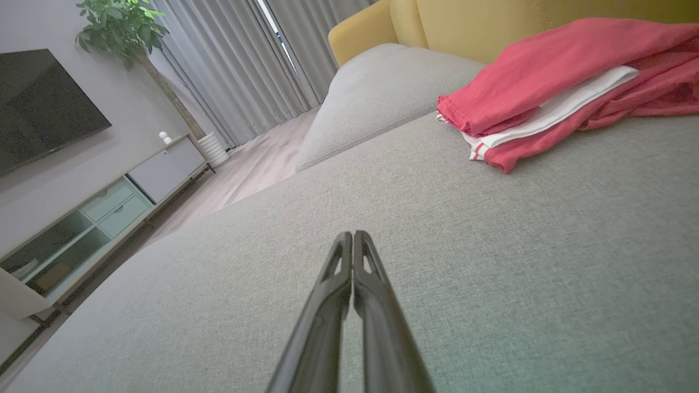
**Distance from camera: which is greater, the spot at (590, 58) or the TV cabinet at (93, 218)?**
TV cabinet at (93, 218)

